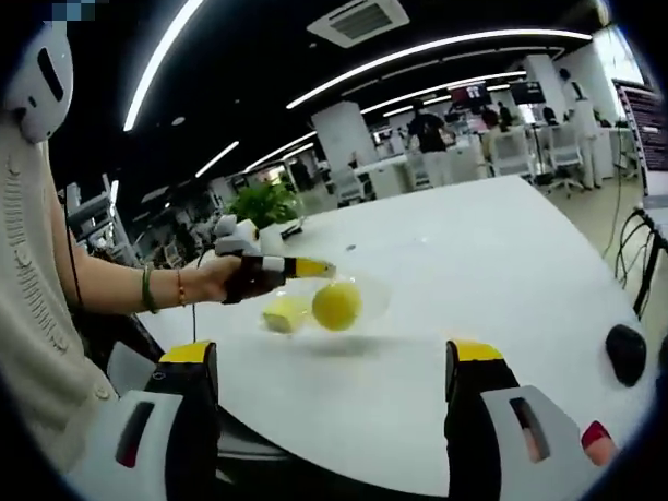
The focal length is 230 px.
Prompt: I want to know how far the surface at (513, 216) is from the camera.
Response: That's 51.2 cm.

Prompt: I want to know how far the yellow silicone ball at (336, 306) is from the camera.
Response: That's 34.9 cm.

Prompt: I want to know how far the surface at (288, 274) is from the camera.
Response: That's 34.7 cm.

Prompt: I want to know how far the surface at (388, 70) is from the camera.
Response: That's 400.8 cm.

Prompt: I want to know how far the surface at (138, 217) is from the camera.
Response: That's 427.2 cm.

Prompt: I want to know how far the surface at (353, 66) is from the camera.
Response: That's 313.6 cm.

